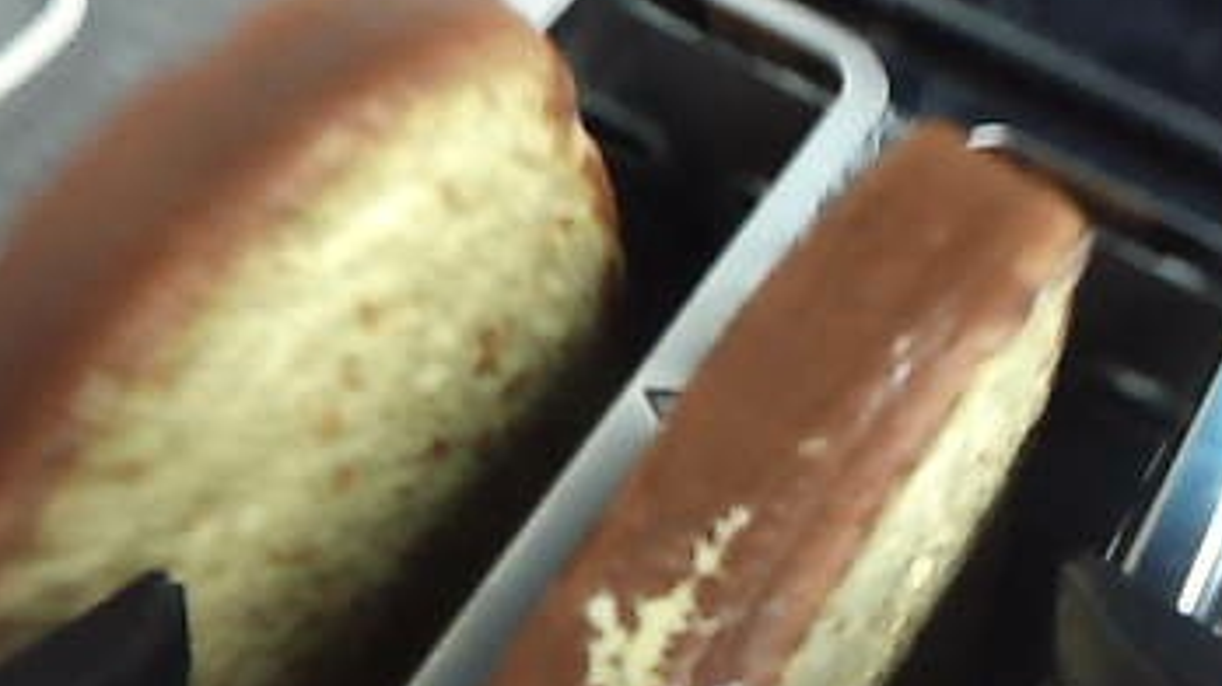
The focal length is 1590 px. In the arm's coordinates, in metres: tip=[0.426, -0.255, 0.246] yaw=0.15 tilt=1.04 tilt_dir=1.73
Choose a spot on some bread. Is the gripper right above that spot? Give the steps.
Bread: pixel (765, 589)
Spot straight below the gripper: (641, 607)
Gap right in the image ~ 0.009 m
Gap up in the image ~ -0.002 m
Image right, in the arm's axes = (cos(yaw), sin(yaw)) = (cos(0.15), sin(0.15)) = (0.989, 0.149)
Image up, in the arm's axes = (-sin(yaw), cos(yaw)) = (-0.149, 0.989)
Move = gap right * image right + gap up * image up = 0.009 * (0.989, 0.149) + (-0.002) * (-0.149, 0.989) = (0.009, -0.001) m
Target = tip + move = (0.426, -0.255) + (0.009, -0.001) = (0.435, -0.256) m
Length of the move = sqrt(0.009**2 + (-0.001)**2) = 0.009 m
Lined up (within 0.02 m)? 0.009 < 0.02, so yes
